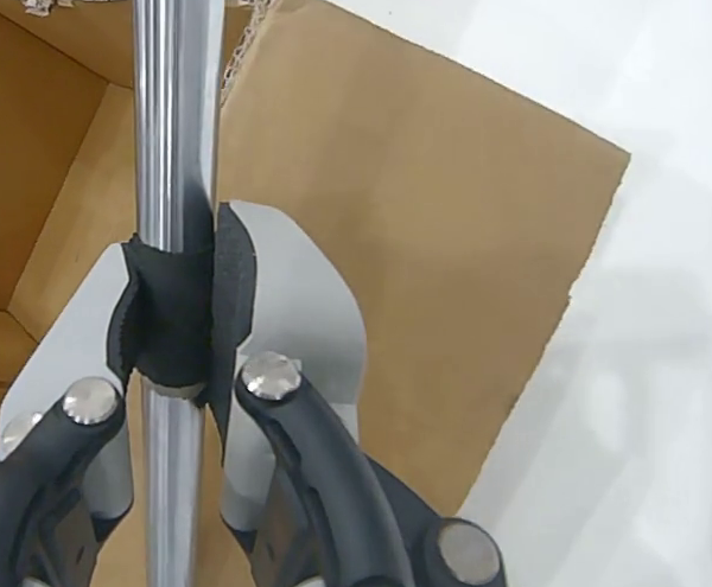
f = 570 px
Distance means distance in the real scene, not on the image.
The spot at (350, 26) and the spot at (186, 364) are 11.6 centimeters apart.
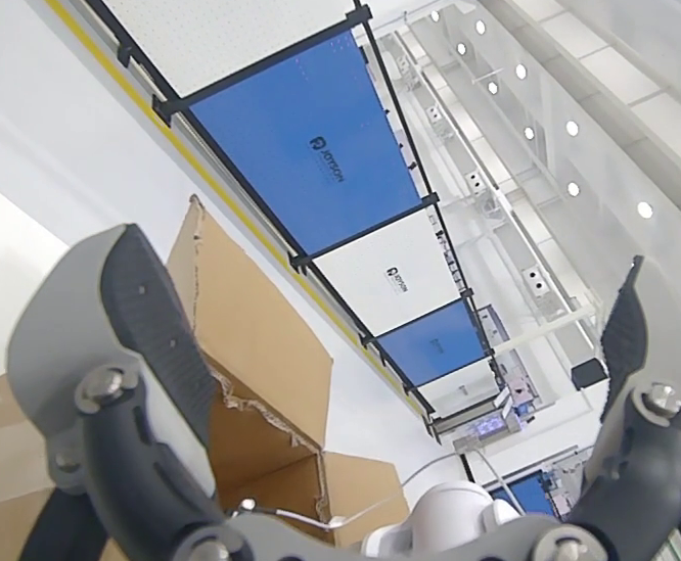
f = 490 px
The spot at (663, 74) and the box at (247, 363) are 984.2 centimeters apart.
